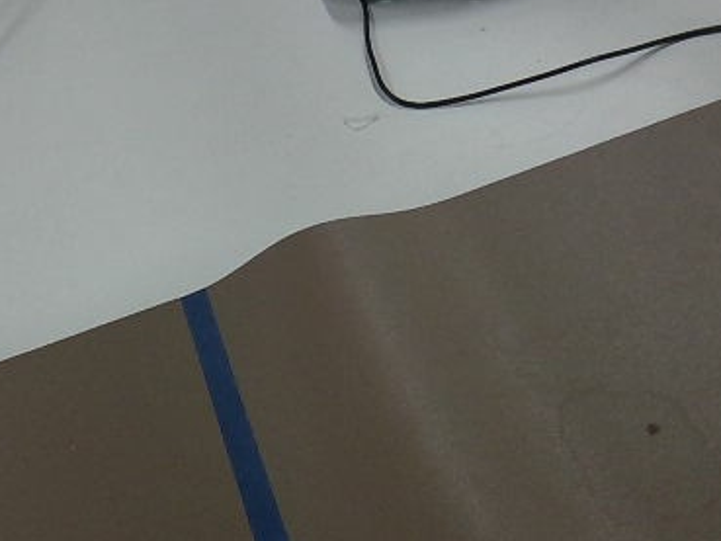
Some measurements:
### What's nearer the camera in this picture, the point at (x=4, y=315) or the point at (x=196, y=63)?
point at (x=4, y=315)

### Give me the depth of the point at (x=636, y=241). (in cm) Number only.
32.7

### Tell me how far into the scene the point at (x=524, y=473) sits, measured from the camera. (in cm) Number only.
27.6

### How far is the point at (x=645, y=247) from where the picture was taken in cm? Number only.
32.5

### Please report the distance between the lens and the point at (x=598, y=428). (in cm) Number only.
28.3

### Estimate the true distance between the point at (x=645, y=247) and the point at (x=636, y=241). (in cm) Number only.
0.4

